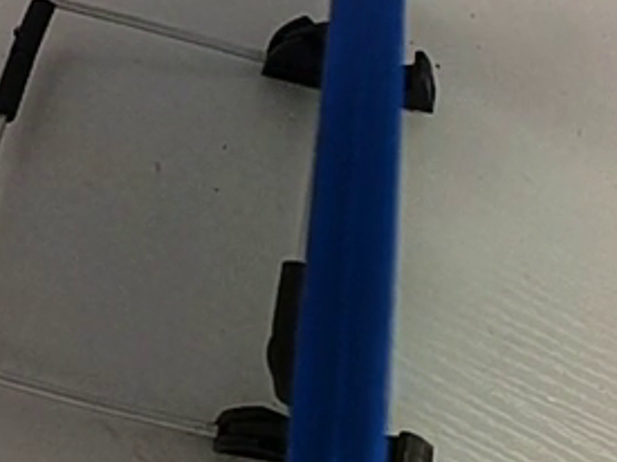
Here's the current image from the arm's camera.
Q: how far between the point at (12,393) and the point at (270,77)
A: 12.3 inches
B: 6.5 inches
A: B
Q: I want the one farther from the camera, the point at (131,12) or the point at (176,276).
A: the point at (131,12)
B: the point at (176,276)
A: A
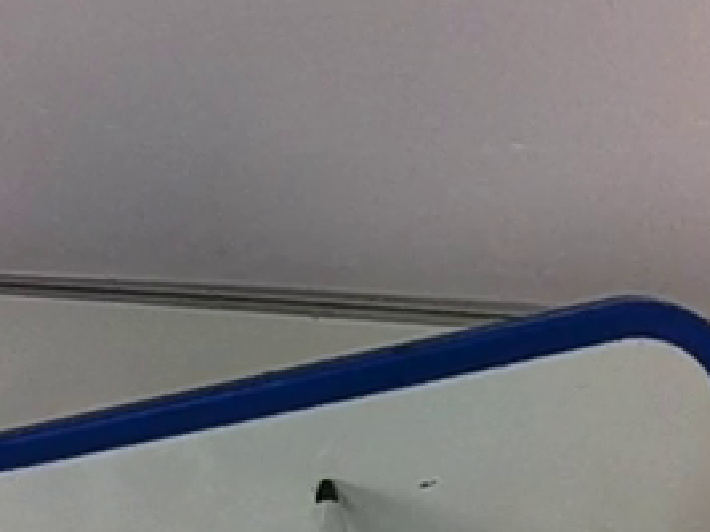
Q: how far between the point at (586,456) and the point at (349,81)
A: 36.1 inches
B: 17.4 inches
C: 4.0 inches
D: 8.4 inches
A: B
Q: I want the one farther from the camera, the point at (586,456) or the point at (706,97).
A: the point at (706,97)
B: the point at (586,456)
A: A
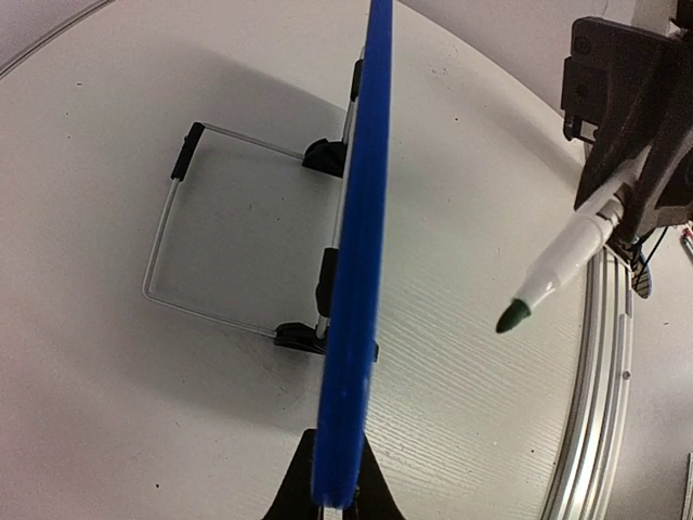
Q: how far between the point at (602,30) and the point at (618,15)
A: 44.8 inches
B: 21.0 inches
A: B
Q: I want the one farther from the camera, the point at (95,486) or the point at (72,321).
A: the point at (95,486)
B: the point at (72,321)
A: B
